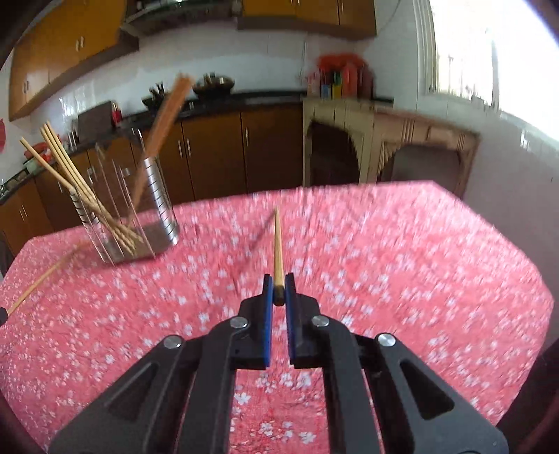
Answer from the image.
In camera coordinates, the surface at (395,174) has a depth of 60.6 inches.
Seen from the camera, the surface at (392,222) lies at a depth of 13.0 inches.
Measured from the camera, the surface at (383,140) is 24.7 inches away.
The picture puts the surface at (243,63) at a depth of 54.5 inches.
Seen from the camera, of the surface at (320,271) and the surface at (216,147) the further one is the surface at (216,147).
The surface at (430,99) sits 37.4 inches from the camera.
